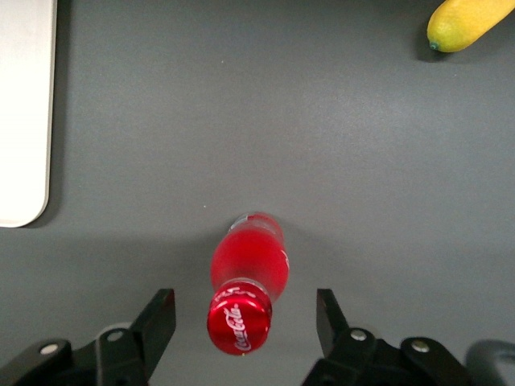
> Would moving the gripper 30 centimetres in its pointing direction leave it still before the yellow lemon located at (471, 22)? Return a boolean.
False
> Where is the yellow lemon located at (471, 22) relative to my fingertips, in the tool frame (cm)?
18.6 centimetres right / 18.3 centimetres up / 13.0 centimetres forward
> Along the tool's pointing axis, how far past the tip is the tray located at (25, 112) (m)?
0.160 metres
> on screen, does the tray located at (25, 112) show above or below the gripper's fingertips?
Above
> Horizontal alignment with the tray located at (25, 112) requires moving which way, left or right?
Left
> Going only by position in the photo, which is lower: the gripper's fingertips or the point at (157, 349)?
The point at (157, 349)
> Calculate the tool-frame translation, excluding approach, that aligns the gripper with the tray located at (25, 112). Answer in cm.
22.2 centimetres left / 11.2 centimetres up
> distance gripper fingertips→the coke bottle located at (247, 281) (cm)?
3.1 centimetres
